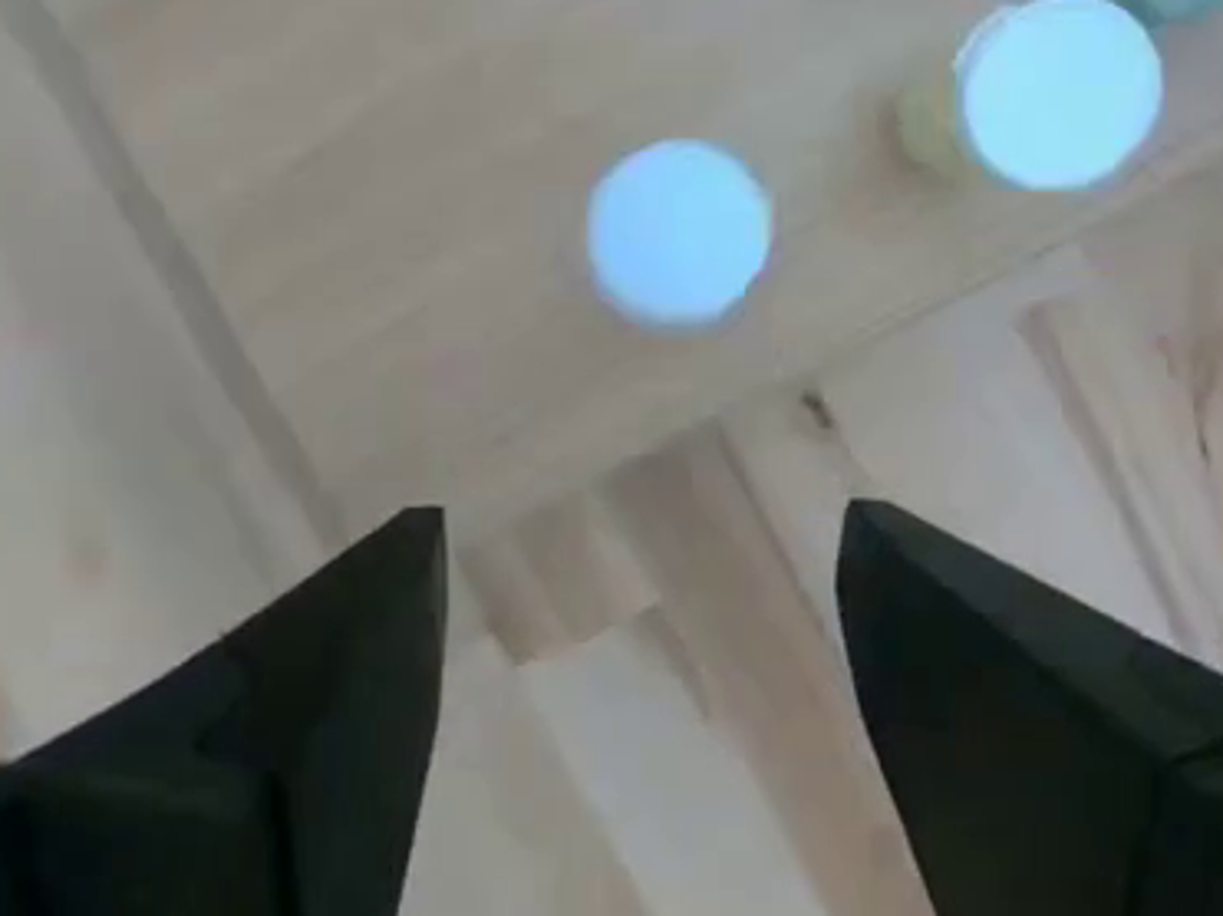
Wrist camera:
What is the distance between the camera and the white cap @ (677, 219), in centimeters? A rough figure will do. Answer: 15 centimeters
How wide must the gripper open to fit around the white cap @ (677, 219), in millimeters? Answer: 25 millimeters
